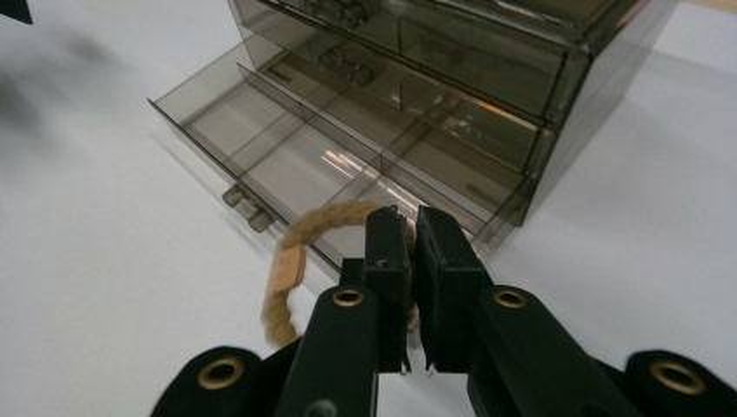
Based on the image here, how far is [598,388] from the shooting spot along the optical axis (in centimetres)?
4.9

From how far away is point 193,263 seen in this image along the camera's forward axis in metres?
0.211

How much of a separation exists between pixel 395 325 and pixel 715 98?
27.4cm

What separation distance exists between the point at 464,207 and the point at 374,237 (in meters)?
0.132

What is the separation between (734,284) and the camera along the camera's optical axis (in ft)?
0.553

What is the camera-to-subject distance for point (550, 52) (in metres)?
0.125

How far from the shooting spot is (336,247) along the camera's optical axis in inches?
8.06

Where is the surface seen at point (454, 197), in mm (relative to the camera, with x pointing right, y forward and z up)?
(49, 212, 6)

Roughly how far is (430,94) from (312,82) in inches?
5.08

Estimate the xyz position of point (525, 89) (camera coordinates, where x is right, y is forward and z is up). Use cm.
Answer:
(5.9, 14.2, 4.5)

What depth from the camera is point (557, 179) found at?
0.204m

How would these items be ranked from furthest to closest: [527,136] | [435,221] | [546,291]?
[546,291] > [527,136] > [435,221]

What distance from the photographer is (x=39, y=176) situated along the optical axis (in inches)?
10.56

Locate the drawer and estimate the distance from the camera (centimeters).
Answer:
(287, 138), 25.6 centimeters

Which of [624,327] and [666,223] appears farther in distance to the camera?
[666,223]

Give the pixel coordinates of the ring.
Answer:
[285,264]

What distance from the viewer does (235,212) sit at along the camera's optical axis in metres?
0.227

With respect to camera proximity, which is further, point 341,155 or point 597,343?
point 341,155

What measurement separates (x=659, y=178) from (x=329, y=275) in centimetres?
18.6
